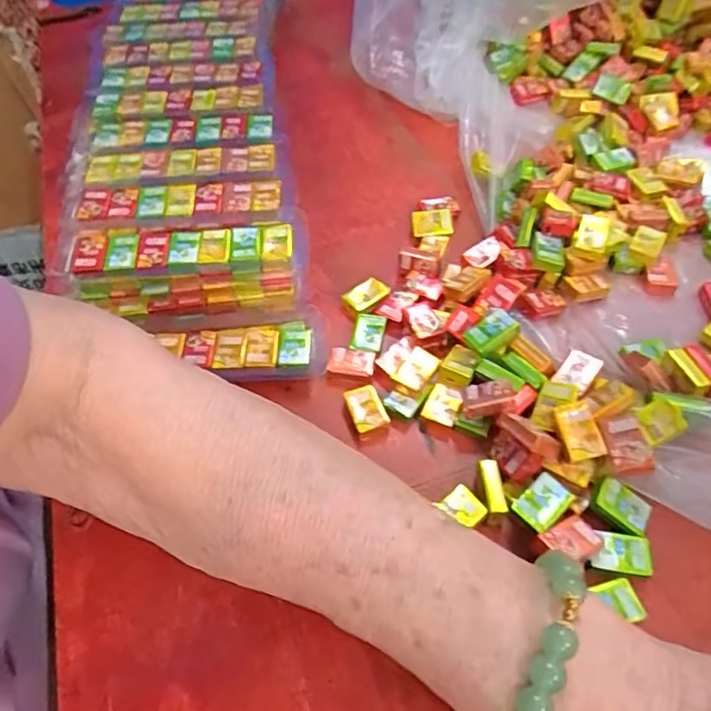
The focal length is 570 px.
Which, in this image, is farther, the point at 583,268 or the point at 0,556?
the point at 583,268

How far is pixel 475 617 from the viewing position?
17.2 centimetres

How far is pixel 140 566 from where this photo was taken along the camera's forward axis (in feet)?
0.83

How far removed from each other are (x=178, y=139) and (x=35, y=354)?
23.5cm

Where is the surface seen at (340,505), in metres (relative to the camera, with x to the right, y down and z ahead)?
(-0.005, 0.050, 0.190)

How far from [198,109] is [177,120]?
2.1 cm

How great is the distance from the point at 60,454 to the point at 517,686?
0.572ft

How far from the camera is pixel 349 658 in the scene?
0.23m

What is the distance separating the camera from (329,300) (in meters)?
0.34

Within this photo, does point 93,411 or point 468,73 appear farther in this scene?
point 468,73

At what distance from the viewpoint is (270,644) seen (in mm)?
233

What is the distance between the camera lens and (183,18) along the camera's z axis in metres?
0.49

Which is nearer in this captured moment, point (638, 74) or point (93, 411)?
point (93, 411)

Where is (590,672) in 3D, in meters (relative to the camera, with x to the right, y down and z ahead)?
(0.069, 0.093, 0.166)

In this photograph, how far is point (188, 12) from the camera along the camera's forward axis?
49.5cm

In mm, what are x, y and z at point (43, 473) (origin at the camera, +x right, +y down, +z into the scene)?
(-119, 45, 216)

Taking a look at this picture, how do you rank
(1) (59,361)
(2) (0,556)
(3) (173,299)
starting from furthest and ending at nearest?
(3) (173,299) > (2) (0,556) > (1) (59,361)

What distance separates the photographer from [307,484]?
0.19 metres

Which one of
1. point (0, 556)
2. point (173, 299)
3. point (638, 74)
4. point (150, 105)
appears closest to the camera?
point (0, 556)

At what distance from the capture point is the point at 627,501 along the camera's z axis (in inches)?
9.98

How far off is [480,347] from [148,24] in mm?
411

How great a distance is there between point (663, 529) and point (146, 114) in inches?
15.78

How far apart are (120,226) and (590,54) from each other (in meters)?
0.40
